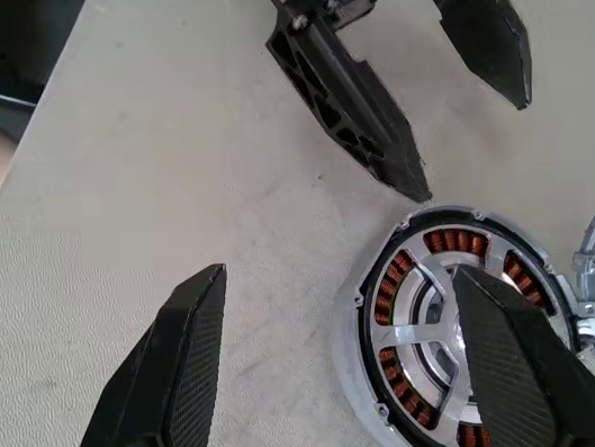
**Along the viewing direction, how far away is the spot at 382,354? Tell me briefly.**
About 14.9 cm from the camera.

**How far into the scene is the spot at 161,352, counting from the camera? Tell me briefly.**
7.3 cm or so.

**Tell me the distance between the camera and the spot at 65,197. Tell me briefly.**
Estimated at 17.1 cm.

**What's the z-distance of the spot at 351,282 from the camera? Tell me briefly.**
About 17.4 cm.

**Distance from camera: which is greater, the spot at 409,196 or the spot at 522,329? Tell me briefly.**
The spot at 409,196.

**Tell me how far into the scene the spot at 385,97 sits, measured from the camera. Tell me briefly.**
Estimated at 13.8 cm.

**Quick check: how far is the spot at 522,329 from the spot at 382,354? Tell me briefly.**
approx 7.6 cm

